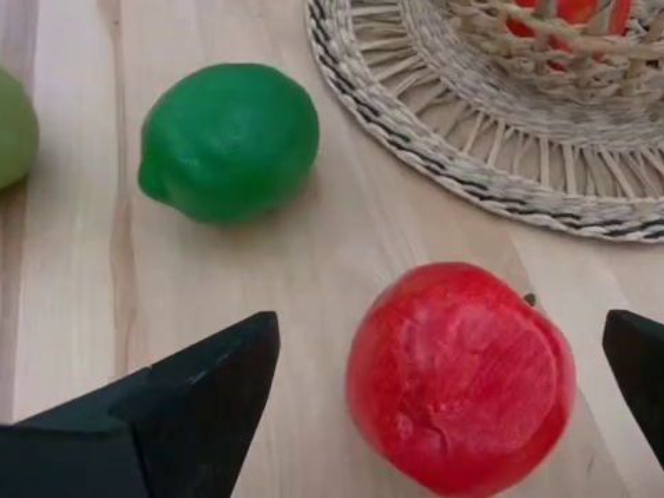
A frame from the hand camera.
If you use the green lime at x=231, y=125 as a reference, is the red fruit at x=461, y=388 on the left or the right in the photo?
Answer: right
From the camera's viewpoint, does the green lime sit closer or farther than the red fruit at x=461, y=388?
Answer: farther
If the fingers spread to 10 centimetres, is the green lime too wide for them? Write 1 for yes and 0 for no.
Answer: 0
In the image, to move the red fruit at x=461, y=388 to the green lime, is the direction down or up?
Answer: up
